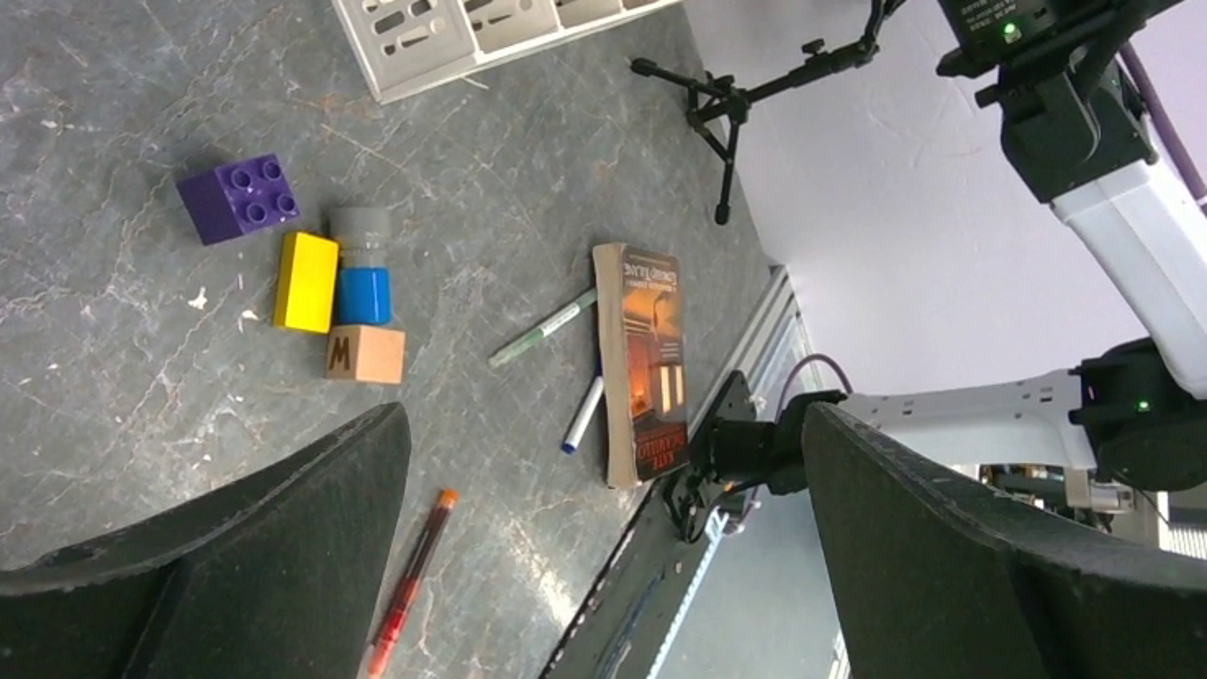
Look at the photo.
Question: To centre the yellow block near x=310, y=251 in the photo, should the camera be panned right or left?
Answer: left

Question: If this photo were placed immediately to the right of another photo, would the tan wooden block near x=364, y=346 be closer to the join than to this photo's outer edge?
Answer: yes

